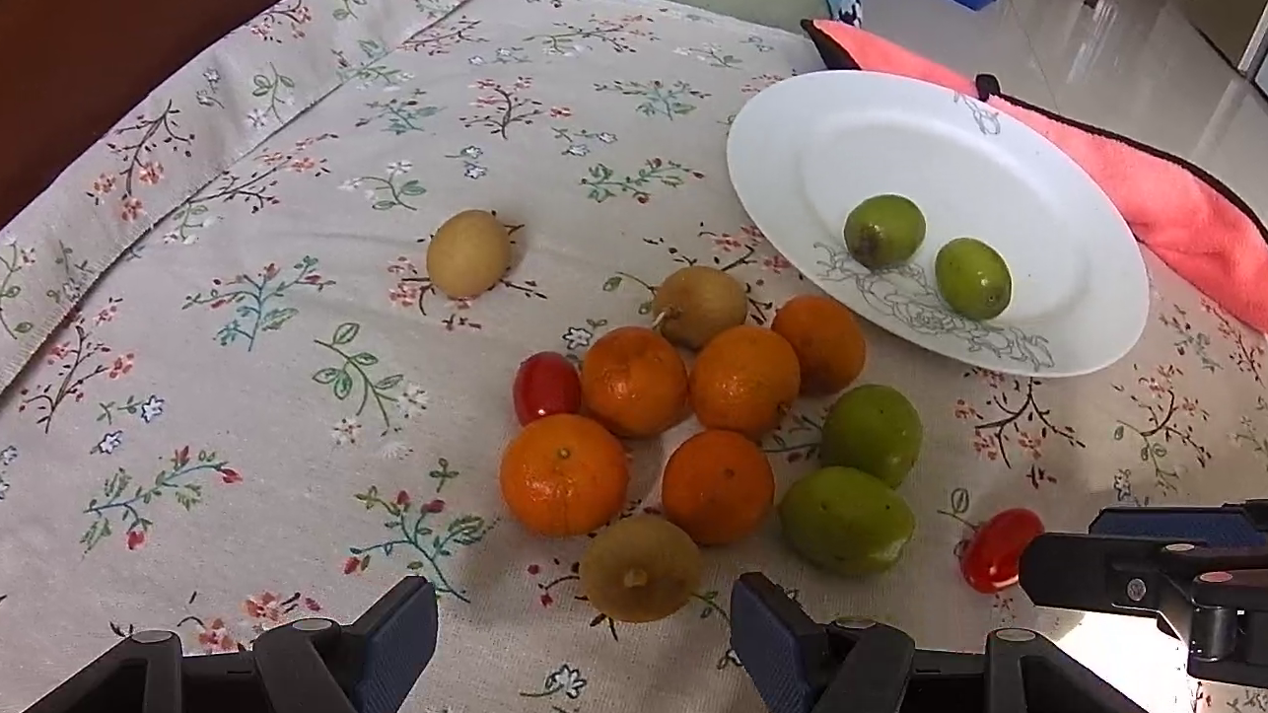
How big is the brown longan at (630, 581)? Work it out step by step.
Actual size ≈ 2.8 cm
Endpoints: (599, 612), (681, 531)
Apparent size = √((681 - 599)² + (612 - 531)²) = 115 px
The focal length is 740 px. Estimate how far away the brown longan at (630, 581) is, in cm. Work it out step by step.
Distance from the camera = focal length × actual size / apparent size = 740 × 2.8 / 115 = 18.0 cm
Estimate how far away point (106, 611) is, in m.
0.169
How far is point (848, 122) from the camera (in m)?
0.323
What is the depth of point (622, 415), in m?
0.202
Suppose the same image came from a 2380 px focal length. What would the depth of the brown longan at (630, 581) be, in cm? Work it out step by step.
Distance from the camera = focal length × actual size / apparent size = 2380 × 2.8 / 115 = 57.9 cm
